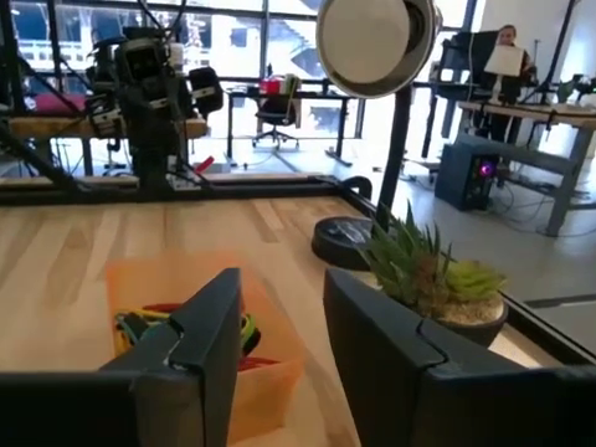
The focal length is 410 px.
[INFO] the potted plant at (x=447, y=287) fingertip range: 289 millimetres.
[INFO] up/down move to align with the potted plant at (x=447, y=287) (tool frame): 121 millimetres down.
